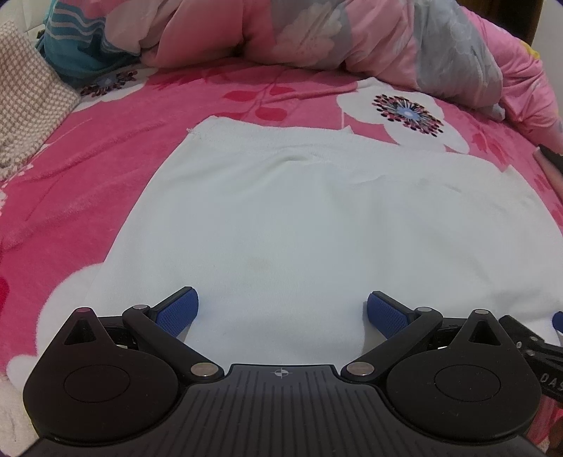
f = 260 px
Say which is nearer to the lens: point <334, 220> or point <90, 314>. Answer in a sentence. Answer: When point <334, 220> and point <90, 314> are compared by distance to the camera, the closer is point <90, 314>.
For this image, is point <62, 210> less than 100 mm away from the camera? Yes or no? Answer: No
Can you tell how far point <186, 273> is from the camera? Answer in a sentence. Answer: The camera's distance to point <186, 273> comes out to 150 mm.
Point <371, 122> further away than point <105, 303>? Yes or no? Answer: Yes
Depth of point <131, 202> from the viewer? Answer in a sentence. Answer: The z-distance from the camera to point <131, 202> is 194 mm.
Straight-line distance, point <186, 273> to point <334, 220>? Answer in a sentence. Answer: Measured point to point, point <186, 273> and point <334, 220> are 108 mm apart.
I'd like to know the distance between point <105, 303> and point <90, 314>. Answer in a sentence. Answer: Going straight from point <105, 303> to point <90, 314> covers 64 mm.
